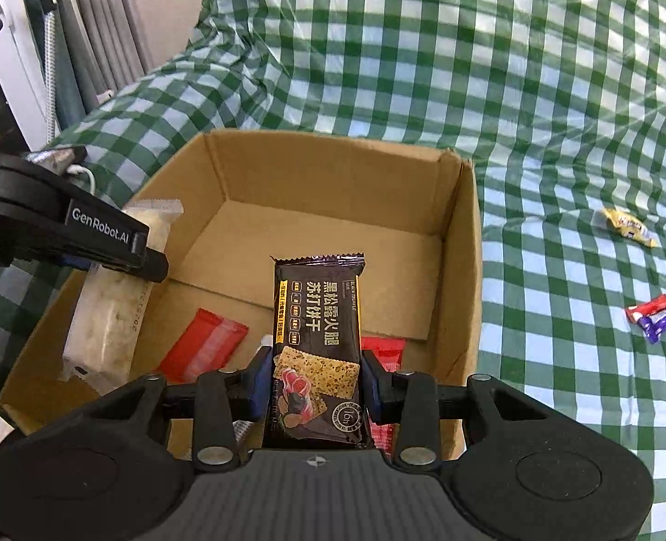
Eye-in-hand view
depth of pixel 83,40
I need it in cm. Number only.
47.4

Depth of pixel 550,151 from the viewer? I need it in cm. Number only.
43.8

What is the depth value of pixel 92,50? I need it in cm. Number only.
52.7

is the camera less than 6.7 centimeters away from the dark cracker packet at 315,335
no

